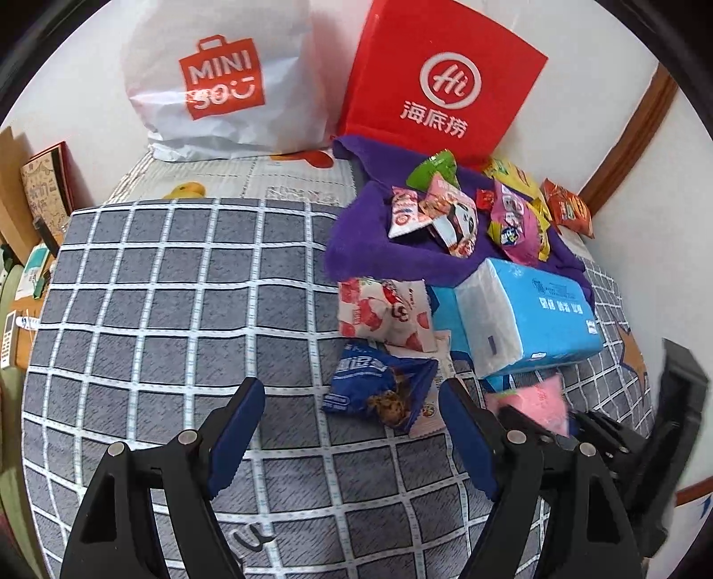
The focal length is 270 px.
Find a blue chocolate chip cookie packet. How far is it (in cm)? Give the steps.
Location: (372, 382)
Opposite edges: (334, 373), (425, 398)
Span in the image = sqrt((425 - 334)^2 + (398 - 373)^2) = 94 px
Actual span: about 5.9 cm
Distance from the camera = focal length * actual span / span in the image = 270 * 5.9 / 94 = 16.9 cm
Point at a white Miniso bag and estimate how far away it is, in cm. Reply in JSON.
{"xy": [256, 103], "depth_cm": 22.1}
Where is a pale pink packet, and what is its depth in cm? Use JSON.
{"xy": [387, 310], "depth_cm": 18.2}
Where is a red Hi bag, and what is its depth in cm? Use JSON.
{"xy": [451, 87], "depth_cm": 24.9}
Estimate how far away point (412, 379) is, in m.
0.162
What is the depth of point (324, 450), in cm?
14.8
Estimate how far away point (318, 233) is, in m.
0.232
